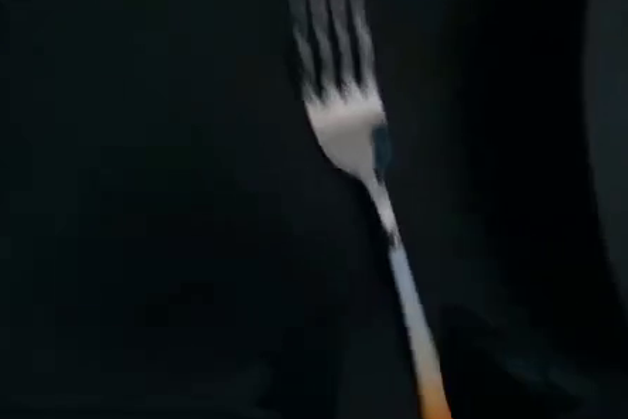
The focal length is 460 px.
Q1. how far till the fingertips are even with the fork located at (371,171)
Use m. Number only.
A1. 0.040

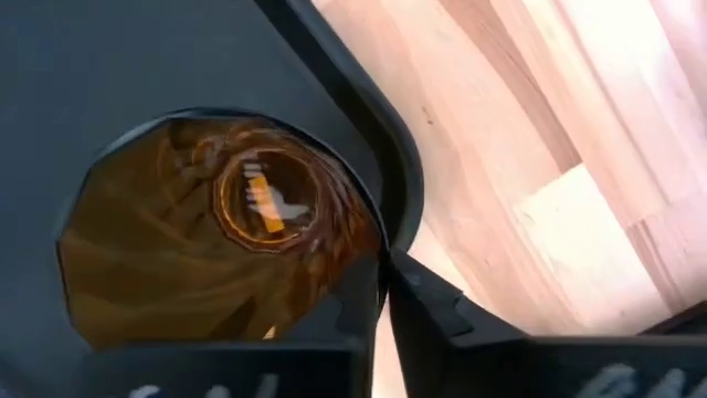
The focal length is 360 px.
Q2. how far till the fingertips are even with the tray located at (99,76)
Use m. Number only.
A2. 0.117

